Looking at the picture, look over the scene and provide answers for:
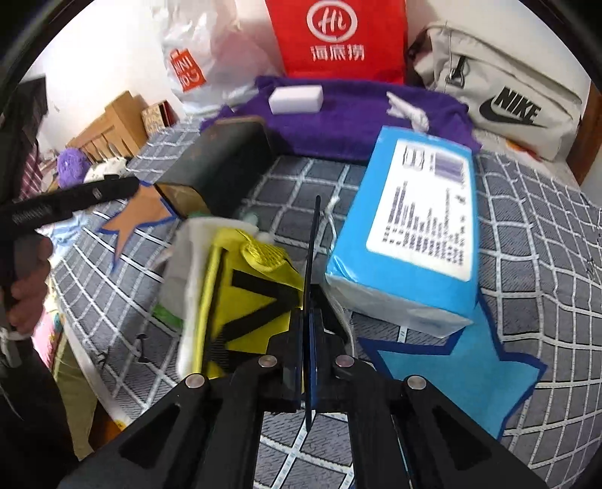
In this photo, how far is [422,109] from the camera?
0.278 metres

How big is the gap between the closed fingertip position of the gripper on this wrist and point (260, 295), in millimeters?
34

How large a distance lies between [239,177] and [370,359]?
202 millimetres

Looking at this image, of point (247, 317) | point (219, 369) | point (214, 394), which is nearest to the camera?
point (214, 394)

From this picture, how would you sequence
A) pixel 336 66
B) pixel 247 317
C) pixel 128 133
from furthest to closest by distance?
pixel 128 133 > pixel 336 66 > pixel 247 317

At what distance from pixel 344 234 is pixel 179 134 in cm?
44.5

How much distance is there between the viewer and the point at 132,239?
0.243m

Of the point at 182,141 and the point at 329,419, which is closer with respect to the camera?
the point at 329,419

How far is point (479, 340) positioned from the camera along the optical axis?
5.08 inches

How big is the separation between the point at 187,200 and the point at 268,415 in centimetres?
19.8

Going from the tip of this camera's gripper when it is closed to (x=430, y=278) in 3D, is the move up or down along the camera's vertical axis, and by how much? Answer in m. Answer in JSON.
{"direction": "up", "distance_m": 0.025}

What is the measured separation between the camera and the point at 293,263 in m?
0.190

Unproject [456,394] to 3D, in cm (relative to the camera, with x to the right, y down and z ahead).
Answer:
(10.4, 9.6, 11.3)

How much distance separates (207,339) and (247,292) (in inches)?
1.50

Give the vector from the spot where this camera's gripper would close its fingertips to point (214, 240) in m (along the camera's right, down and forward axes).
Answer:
(-0.056, -0.046, 0.002)

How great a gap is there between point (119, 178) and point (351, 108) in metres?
0.333

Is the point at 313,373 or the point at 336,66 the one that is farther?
the point at 336,66

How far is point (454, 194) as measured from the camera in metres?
0.130

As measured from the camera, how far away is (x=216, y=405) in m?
0.062

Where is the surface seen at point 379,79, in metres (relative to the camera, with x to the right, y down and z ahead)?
(0.126, -0.302, 0.296)

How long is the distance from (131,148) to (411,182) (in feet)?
3.544

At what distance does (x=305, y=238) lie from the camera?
0.657ft

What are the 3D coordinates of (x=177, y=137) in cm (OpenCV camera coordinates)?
(-26.0, -23.9, 37.2)

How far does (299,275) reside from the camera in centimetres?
15.7

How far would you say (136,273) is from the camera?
212 mm

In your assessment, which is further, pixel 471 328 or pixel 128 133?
pixel 128 133

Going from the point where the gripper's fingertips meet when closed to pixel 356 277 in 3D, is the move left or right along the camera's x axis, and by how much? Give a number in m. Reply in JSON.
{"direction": "right", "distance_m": 0.025}
